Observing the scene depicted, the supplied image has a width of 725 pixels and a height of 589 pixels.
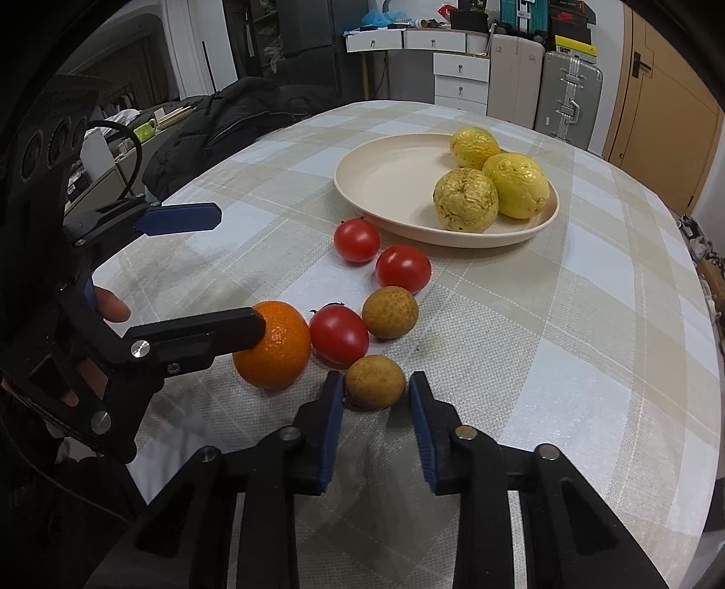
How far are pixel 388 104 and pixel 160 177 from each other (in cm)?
67.4

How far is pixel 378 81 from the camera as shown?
7.185ft

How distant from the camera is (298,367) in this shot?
0.125 meters

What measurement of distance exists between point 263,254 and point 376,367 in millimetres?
144

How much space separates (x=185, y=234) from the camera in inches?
9.67

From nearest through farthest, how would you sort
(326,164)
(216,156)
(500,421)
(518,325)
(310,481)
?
(310,481)
(500,421)
(518,325)
(326,164)
(216,156)

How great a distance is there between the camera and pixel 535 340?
0.481ft

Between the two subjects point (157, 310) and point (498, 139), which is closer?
point (157, 310)

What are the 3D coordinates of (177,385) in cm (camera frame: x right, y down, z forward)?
(-12.7, 4.7, 14.2)

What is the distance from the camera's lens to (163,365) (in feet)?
0.220

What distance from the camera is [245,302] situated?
0.179m

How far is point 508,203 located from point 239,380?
0.225m

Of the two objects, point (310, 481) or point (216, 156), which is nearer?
point (310, 481)

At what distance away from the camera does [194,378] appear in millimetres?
145

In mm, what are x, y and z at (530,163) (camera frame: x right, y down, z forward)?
(121, -116, 169)

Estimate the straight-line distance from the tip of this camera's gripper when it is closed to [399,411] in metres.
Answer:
0.016

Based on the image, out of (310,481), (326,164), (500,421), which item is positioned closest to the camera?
(310,481)

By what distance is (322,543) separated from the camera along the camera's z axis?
0.091m

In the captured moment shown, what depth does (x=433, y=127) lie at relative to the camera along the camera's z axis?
1.259 ft

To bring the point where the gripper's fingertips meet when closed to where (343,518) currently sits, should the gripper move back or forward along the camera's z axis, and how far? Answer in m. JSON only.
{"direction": "back", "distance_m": 0.030}

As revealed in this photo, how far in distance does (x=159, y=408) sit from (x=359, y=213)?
0.194 meters

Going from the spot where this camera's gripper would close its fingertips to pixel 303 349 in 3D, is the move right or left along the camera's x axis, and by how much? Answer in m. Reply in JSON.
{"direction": "left", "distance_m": 0.034}

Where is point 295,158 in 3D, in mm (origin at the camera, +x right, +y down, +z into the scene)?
(-107, -208, 324)

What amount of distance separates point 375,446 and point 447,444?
5.4 cm

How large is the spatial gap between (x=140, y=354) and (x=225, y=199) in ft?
0.922

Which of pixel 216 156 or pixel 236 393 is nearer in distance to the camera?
pixel 236 393

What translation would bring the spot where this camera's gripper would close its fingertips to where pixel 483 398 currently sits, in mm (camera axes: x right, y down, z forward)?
(54, 7, 0)
